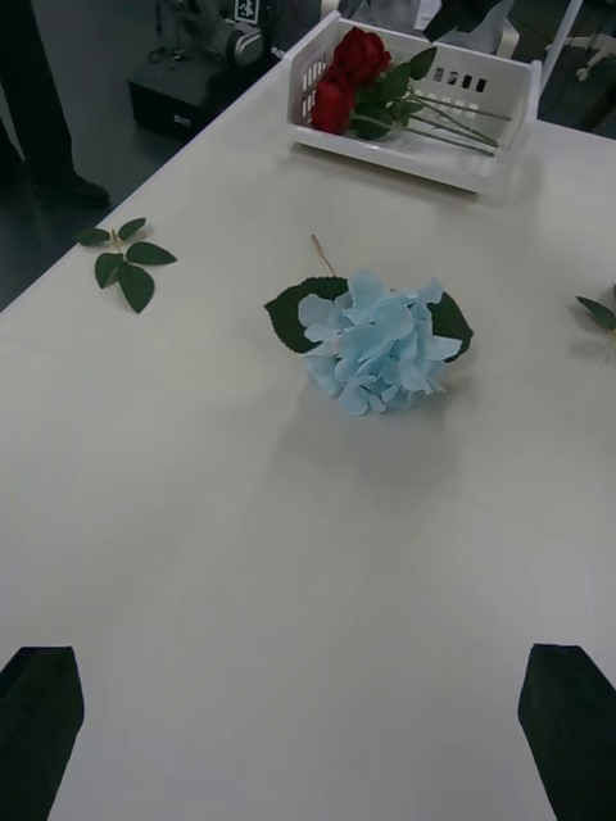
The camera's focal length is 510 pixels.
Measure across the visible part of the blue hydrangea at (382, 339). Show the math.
True size ≈ 12.8 cm
Edges: (306, 367), (432, 322)
Size in pixels = √((432 − 306)² + (367 − 322)²) = 134 px
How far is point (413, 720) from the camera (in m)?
0.35
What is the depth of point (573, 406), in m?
0.53
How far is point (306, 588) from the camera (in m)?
0.39
